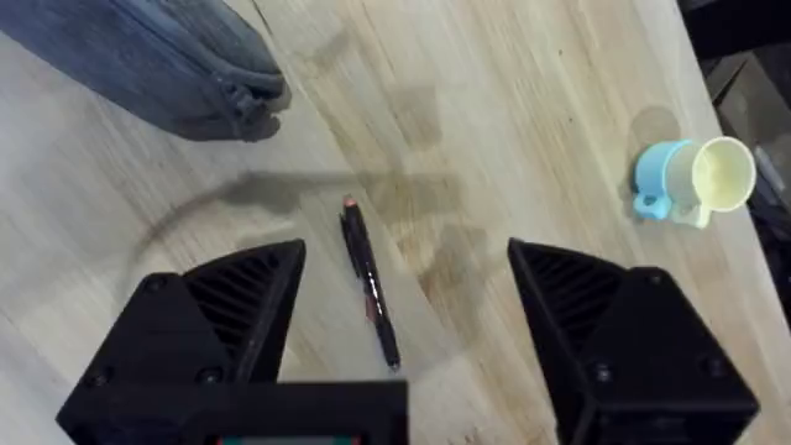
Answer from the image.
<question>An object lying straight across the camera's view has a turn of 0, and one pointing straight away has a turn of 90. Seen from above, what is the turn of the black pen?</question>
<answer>75°</answer>
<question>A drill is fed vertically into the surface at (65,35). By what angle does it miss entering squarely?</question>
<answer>51°</answer>
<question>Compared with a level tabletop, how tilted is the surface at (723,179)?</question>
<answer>34°</answer>
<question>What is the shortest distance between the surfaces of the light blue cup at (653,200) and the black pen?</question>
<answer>0.215 meters</answer>
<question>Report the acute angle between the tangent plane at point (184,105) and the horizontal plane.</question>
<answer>63°</answer>
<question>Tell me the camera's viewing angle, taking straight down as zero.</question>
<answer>17°</answer>
